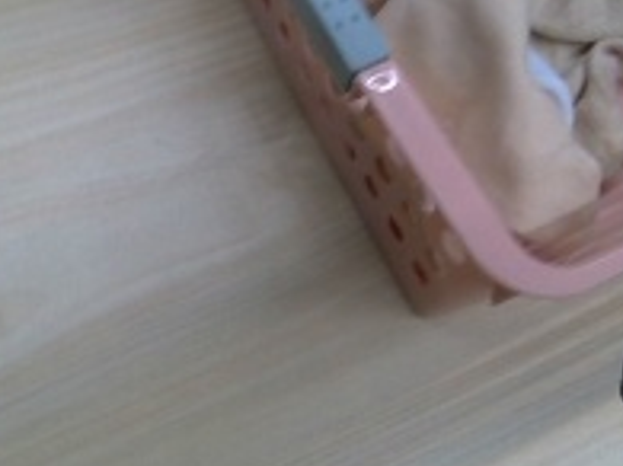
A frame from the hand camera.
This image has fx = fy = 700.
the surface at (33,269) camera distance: 21.8 cm.
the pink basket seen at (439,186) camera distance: 15.8 cm.
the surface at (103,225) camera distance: 22.7 cm.
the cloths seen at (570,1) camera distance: 26.1 cm.
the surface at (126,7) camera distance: 25.2 cm.
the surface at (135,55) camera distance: 24.7 cm.
